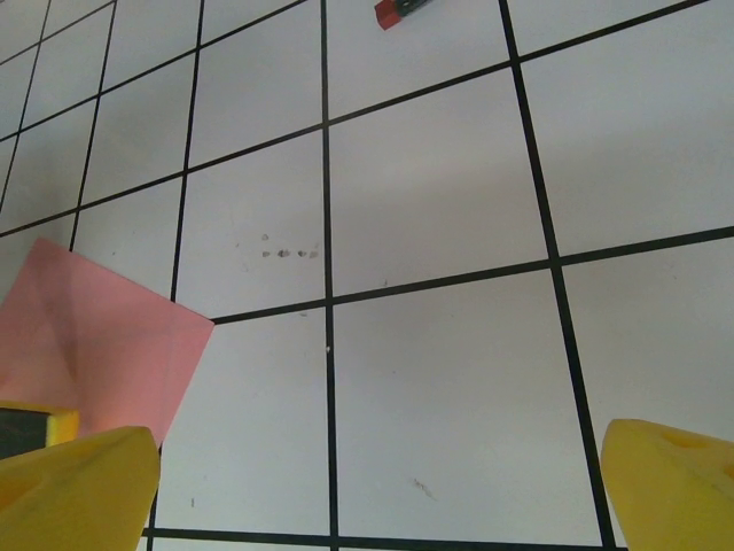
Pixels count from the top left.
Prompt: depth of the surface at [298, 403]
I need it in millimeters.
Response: 205 mm

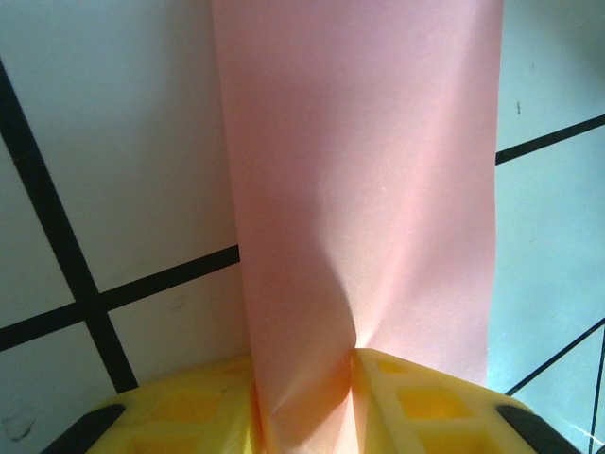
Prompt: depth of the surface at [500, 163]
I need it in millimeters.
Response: 115 mm

